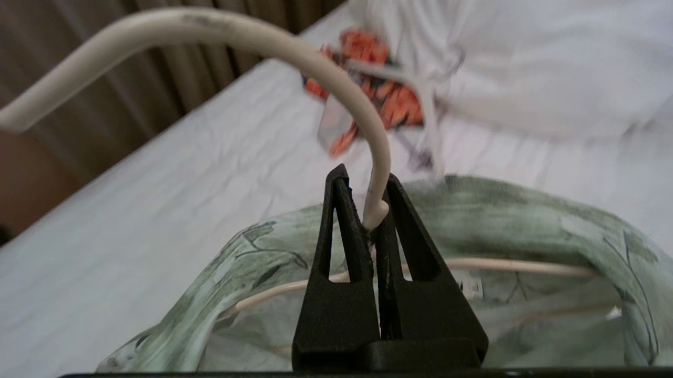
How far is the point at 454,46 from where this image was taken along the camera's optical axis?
2.561 feet

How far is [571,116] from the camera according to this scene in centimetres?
69.9

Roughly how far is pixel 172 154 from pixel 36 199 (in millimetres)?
989

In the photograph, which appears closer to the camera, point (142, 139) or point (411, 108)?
point (411, 108)

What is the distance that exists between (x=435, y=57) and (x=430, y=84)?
0.212ft

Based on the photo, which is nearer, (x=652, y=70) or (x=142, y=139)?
(x=652, y=70)

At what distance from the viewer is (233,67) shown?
66.35 inches

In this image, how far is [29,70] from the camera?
3.944ft

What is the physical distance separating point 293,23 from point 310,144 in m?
1.310

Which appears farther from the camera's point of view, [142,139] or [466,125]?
[142,139]

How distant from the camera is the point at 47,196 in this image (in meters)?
1.399

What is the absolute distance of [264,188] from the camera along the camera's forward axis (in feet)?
2.422

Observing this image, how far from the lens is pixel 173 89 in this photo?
1664mm

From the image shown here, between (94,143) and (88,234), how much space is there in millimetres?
1038

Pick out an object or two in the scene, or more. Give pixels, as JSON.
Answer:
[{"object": "cream hanger", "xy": [337, 79]}]

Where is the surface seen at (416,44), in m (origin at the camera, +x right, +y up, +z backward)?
(0.198, 0.366, -0.846)

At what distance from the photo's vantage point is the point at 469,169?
0.725 meters

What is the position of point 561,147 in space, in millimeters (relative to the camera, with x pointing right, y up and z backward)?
(496, 93, -740)
